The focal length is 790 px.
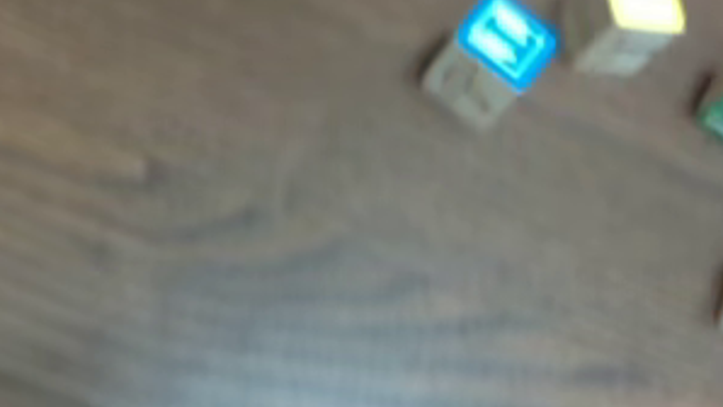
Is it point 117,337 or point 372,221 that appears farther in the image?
point 372,221

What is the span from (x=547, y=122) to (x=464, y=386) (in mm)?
113

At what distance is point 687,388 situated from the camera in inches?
11.33

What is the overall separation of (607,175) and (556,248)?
4.2cm

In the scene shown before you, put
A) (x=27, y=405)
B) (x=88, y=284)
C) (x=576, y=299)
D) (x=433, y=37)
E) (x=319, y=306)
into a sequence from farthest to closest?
(x=433, y=37) > (x=576, y=299) > (x=319, y=306) > (x=88, y=284) > (x=27, y=405)

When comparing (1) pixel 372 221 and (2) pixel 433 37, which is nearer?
(1) pixel 372 221

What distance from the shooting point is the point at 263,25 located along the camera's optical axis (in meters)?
0.293

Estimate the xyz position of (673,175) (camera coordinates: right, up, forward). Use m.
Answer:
(0.119, 0.010, 0.326)

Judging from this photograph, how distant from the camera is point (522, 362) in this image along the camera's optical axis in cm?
27.0

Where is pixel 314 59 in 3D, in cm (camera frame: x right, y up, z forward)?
(-1.8, 5.3, 29.4)

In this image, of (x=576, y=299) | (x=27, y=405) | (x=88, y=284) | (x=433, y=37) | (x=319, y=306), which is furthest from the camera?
(x=433, y=37)

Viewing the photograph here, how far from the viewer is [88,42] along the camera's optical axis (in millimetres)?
266

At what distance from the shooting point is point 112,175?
0.248 meters

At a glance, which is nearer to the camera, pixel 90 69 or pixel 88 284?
pixel 88 284

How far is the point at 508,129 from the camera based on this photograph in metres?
0.310

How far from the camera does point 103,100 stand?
258 millimetres

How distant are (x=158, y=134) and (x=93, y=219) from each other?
38 millimetres

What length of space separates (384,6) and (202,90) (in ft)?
0.280

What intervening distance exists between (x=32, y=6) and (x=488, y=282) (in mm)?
185

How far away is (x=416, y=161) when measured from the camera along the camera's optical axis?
0.290 metres

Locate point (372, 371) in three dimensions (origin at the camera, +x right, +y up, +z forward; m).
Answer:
(0.003, -0.054, 0.251)

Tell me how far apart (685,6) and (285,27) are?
0.607ft

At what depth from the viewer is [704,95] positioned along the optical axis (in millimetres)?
347
